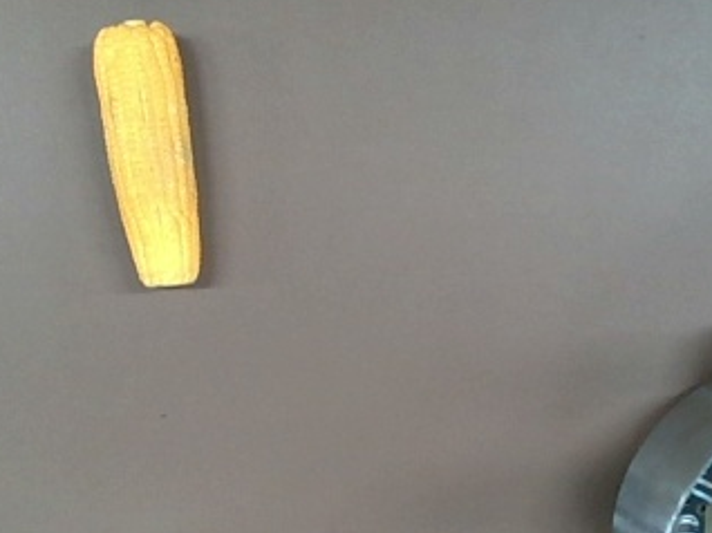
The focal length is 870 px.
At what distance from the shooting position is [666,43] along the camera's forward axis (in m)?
0.582

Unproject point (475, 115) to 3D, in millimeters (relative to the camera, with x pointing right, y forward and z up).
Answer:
(76, 572, 95)

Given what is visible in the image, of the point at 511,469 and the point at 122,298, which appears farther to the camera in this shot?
the point at 511,469

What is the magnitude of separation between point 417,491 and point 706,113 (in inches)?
12.35

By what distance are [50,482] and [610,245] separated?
1.331 feet

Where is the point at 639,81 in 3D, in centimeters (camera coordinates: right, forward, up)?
(18.1, 58.2, 11.7)

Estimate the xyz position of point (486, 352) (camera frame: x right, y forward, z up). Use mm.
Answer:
(87, 584, -59)

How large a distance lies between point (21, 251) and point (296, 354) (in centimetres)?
18.8

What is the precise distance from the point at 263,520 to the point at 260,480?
29 mm

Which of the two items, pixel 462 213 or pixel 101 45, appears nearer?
pixel 101 45

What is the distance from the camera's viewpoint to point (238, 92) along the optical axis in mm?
554

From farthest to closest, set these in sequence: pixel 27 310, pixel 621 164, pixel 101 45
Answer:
1. pixel 621 164
2. pixel 27 310
3. pixel 101 45

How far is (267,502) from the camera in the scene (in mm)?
576

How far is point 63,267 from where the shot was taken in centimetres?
55.0

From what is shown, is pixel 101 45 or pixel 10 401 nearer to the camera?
pixel 101 45

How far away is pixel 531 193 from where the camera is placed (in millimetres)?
580

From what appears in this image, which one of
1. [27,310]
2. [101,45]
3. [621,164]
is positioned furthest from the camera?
[621,164]

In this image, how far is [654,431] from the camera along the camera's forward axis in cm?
59.6

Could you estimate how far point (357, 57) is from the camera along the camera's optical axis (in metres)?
0.561

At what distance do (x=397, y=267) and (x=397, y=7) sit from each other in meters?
0.162

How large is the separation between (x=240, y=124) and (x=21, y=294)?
0.583 ft

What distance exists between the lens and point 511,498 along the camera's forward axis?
594 millimetres

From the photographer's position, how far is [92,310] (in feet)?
1.817
